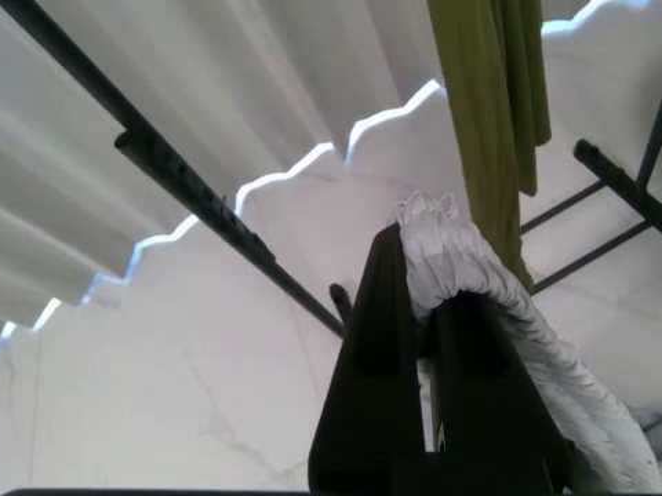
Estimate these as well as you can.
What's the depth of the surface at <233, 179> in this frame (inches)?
The surface at <233, 179> sits about 54.9 in away.
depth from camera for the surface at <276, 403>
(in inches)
I'd estimate 41.9 in.
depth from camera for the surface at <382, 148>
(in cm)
It's 134.0 cm away.
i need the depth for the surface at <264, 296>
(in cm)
The surface at <264, 296> sits about 123.2 cm away.
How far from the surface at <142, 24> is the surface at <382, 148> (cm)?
About 68.0 cm.
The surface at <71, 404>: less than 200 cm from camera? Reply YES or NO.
YES.
